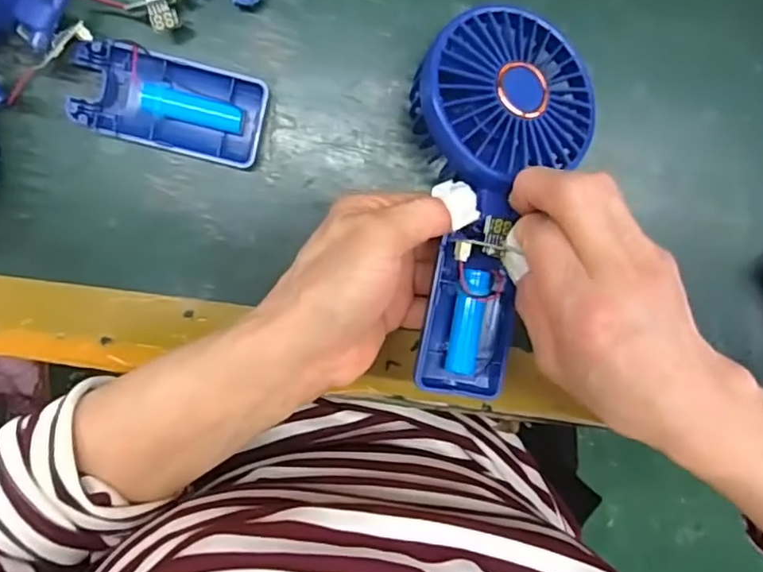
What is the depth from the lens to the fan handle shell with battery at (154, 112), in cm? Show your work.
Opposite edges: (72, 62), (265, 116)
Real size across the view ≈ 10.2 cm
Size in pixels = √((265 − 72)² + (116 − 62)²) = 200 px
Focal length ≈ 620 px
Distance from the camera = focal length × real size / size in pixels = 620 × 10.2 / 200 = 31.6 cm
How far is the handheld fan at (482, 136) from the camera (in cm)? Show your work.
Opposite edges: (497, 5), (497, 395)
Real size across the view ≈ 18.4 cm
Size in pixels = 395 − 5 = 390 px
Distance from the camera = focal length × real size / size in pixels = 620 × 18.4 / 390 = 29.3 cm
